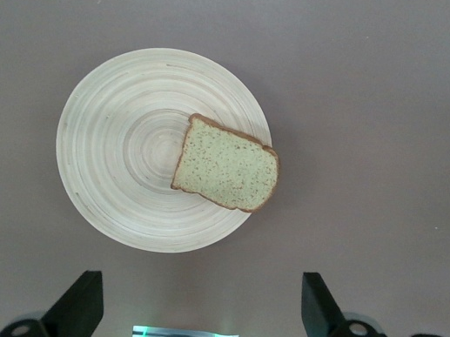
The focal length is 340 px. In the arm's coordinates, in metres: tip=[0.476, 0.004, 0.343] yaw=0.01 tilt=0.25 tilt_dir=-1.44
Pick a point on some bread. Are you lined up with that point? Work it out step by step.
Bread: at (225, 165)
Where the gripper would land: (209, 119)
Error right in the image ≈ 0.020 m
Error up in the image ≈ -0.061 m
Image right, in the arm's axes = (cos(yaw), sin(yaw)) = (cos(0.01), sin(0.01)) = (1.000, 0.010)
Image up, in the arm's axes = (-sin(yaw), cos(yaw)) = (-0.010, 1.000)
Move = error right * image right + error up * image up = 0.020 * (1.000, 0.010) + (-0.061) * (-0.010, 1.000) = (0.021, -0.061) m
New position = tip + move = (0.476, 0.004) + (0.021, -0.061) = (0.497, -0.057) m
Length of the move = sqrt(0.021^2 + (-0.061)^2) = 0.065 m
Lined up (within 0.02 m)? 0.065 >= 0.02, so no
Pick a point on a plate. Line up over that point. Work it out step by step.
Plate: at (123, 124)
Where the gripper would land: (209, 119)
Error right in the image ≈ -0.123 m
Error up in the image ≈ -0.008 m
Image right, in the arm's axes = (cos(yaw), sin(yaw)) = (cos(0.01), sin(0.01)) = (1.000, 0.010)
Image up, in the arm's axes = (-sin(yaw), cos(yaw)) = (-0.010, 1.000)
Move = error right * image right + error up * image up = -0.123 * (1.000, 0.010) + (-0.008) * (-0.010, 1.000) = (-0.123, -0.009) m
New position = tip + move = (0.476, 0.004) + (-0.123, -0.009) = (0.353, -0.005) m
Length of the move = sqrt((-0.123)^2 + (-0.009)^2) = 0.123 m
Lined up to begin with (within 0.02 m)? 0.123 >= 0.02, so no
